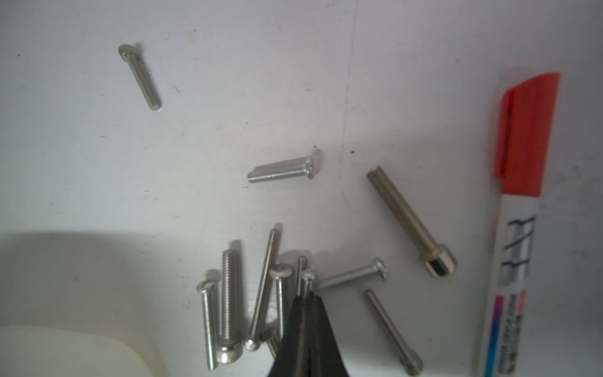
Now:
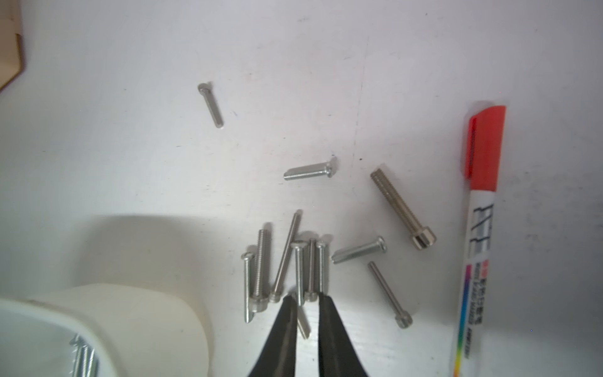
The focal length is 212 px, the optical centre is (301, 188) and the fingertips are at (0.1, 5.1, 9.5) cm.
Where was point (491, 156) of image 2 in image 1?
[538, 147]
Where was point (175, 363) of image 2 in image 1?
out of view
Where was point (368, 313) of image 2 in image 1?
[366, 353]
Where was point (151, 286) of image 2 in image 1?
[84, 325]
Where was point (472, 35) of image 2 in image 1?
out of view
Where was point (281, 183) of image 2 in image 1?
[246, 186]
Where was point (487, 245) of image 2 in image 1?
[525, 270]
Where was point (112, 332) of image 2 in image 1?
out of view
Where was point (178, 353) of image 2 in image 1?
out of view
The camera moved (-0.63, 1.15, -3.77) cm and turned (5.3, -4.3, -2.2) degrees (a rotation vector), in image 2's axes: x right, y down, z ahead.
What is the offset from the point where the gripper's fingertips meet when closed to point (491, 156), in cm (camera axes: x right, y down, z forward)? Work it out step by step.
Same point in image 1: (538, 147)
Lens distortion: small
With the camera's turn undone = (538, 147) rotated by (-5.3, 4.3, 2.2) degrees = (575, 174)
Disparity in x = 575 - 491 = 84 px
Pixels from centre = 575 - 301 = 274 px
Depth = (focal length * move right - pixels from centre * move ahead) / disparity = (212 * (-0.63) - 274 * (-3.77)) / 84 = (-133.56 - (-1032.98)) / 84 = 899.42 / 84 = 10.7 cm
Right of the camera ≈ 9.7 cm
Down from the camera ≈ -1.5 cm
Offset = (right, down, depth) - fingertips = (9.7, -1.5, 10.7) - (0.1, 5.1, 9.5) = (9.6, -6.6, 1.2) cm
Between the fingers? no
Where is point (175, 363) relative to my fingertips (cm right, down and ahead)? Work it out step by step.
Same point in image 1: out of view, so can't triangulate
Depth ≈ 11.9 cm
Right of the camera ≈ -7.1 cm
Down from the camera ≈ 9.2 cm
Offset = (right, down, depth) - fingertips = (-7.1, 9.2, 11.9) - (0.1, 5.1, 9.5) = (-7.2, 4.1, 2.4) cm
Between the fingers? no
